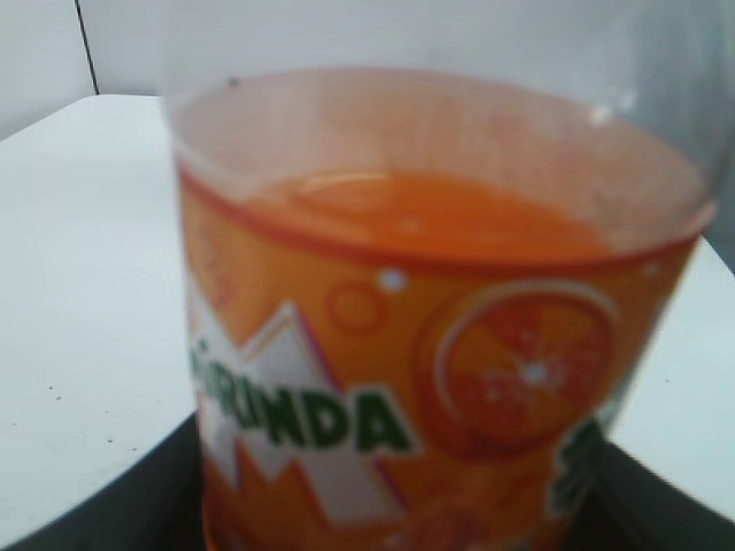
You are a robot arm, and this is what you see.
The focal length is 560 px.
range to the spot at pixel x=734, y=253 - 0.465 m.
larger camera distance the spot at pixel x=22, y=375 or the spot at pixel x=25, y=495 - The spot at pixel x=22, y=375.
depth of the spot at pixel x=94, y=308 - 0.301 m.
